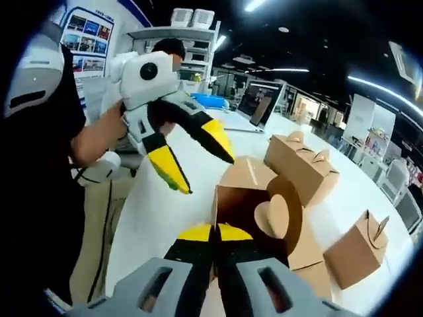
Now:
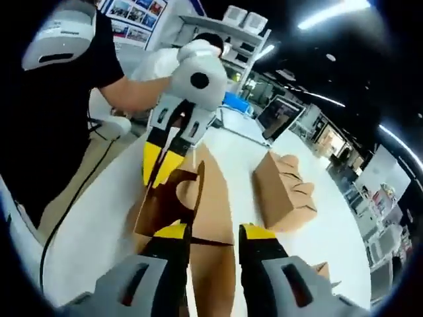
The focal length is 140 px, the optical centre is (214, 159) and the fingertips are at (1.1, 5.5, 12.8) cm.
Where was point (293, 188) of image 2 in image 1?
[314, 160]
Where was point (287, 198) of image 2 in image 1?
[314, 170]
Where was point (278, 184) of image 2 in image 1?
[300, 162]
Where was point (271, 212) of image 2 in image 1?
[301, 189]
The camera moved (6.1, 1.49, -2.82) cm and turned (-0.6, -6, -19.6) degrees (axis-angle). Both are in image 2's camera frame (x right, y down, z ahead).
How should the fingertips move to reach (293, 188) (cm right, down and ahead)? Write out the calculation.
Match in image 1: (314, 160)
Lens distortion: too large to triangulate
Depth ≈ 24.4 cm
Right of the camera ≈ 15.9 cm
Down from the camera ≈ 5.8 cm
Offset = (right, down, depth) - fingertips = (15.9, 5.8, 24.4) - (1.1, 5.5, 12.8) = (14.8, 0.3, 11.6) cm
Is that point where the fingertips would close? no
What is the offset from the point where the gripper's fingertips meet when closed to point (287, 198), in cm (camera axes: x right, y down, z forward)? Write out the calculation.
Match in image 1: (314, 170)
Lens distortion: too large to triangulate
Depth ≈ 22.7 cm
Right of the camera ≈ 13.6 cm
Down from the camera ≈ 7.2 cm
Offset = (right, down, depth) - fingertips = (13.6, 7.2, 22.7) - (1.1, 5.5, 12.8) = (12.5, 1.7, 9.9) cm
Is that point where the fingertips would close? no
